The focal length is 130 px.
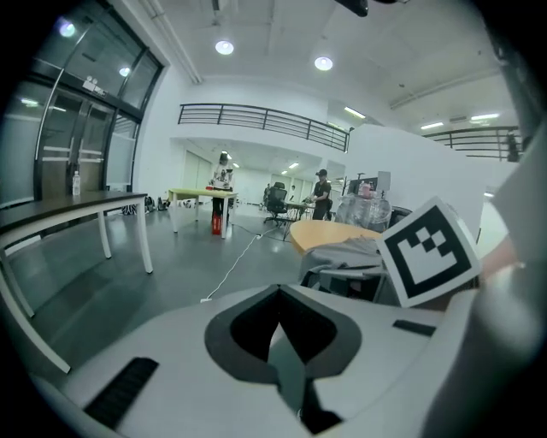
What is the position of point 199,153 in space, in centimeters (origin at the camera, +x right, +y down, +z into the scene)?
(-373.1, -326.2, 532.5)

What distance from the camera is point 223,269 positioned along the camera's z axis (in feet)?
4.386

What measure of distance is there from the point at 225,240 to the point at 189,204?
395.3cm

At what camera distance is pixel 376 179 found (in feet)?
8.060

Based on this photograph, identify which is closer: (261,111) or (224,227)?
(224,227)

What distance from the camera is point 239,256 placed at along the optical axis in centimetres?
168.4

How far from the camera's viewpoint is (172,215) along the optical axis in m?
2.850

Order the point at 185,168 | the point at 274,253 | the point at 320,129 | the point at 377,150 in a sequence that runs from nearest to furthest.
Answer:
1. the point at 274,253
2. the point at 377,150
3. the point at 320,129
4. the point at 185,168

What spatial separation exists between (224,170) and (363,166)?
383.2 cm

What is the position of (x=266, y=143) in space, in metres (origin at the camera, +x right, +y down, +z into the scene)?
(-0.325, -2.443, 3.716)

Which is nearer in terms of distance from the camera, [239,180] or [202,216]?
[202,216]

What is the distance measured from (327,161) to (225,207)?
3.839 metres

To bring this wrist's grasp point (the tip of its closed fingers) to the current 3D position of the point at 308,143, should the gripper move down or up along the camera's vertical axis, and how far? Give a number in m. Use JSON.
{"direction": "up", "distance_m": 2.617}

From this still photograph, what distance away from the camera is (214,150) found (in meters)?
5.027

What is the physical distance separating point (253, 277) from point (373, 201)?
1633mm

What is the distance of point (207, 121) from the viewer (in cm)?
340.1

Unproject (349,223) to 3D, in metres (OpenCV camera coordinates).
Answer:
(0.958, 0.039, 1.558)

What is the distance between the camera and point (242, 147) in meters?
4.347

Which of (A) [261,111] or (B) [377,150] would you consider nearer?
(B) [377,150]

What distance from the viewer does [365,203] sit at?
1.382 m

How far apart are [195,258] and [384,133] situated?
187.80 inches

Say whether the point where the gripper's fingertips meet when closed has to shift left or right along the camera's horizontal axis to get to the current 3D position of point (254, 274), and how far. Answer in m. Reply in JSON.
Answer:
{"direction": "left", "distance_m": 0.255}

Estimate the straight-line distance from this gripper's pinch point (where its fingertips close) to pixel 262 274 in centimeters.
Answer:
141.1

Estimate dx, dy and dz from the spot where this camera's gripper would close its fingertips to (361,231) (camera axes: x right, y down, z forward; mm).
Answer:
(626, 26, 749)

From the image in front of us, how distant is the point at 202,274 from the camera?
1172mm

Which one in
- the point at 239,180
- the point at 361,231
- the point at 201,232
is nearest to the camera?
the point at 361,231

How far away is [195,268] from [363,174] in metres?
3.994
